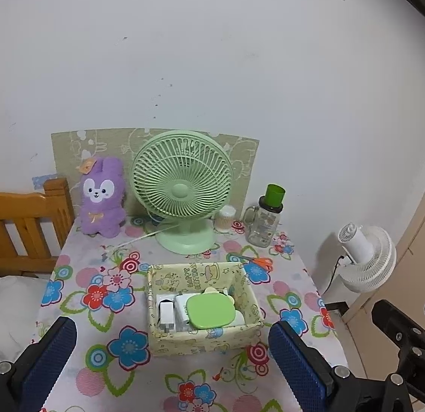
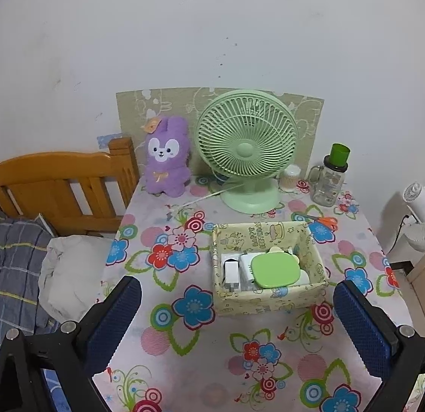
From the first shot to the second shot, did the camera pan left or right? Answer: left
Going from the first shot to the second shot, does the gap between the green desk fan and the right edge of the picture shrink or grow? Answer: shrink
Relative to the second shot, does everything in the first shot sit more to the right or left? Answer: left
